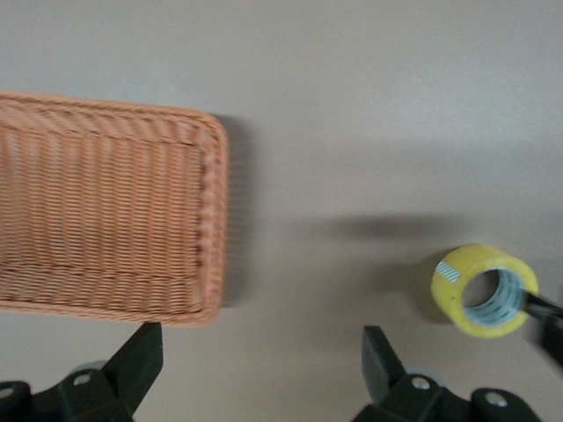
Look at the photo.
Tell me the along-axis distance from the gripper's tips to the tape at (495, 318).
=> 26.3 centimetres
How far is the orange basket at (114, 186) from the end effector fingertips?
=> 33.6 centimetres
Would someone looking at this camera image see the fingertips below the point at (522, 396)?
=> No
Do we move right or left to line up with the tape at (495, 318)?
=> Right
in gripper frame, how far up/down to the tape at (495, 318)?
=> 9.5 centimetres down
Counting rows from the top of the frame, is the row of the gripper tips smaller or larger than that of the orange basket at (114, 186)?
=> Larger
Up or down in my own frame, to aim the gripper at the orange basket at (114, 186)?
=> Up
